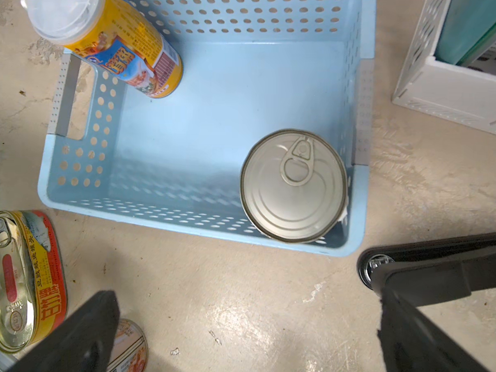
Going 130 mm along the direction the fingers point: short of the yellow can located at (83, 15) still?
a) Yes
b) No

a) Yes

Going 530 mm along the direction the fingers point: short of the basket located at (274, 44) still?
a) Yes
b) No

b) No

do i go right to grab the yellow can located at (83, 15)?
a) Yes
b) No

b) No

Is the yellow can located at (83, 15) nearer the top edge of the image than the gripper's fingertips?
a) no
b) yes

b) yes

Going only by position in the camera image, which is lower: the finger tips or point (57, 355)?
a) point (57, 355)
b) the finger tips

a) point (57, 355)

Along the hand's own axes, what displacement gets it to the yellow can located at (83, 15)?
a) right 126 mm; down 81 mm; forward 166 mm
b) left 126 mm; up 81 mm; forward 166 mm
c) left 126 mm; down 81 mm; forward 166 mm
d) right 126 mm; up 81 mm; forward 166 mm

b) left 126 mm; up 81 mm; forward 166 mm

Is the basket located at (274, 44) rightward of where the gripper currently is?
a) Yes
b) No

a) Yes

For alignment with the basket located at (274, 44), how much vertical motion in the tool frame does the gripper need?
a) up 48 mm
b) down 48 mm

a) up 48 mm

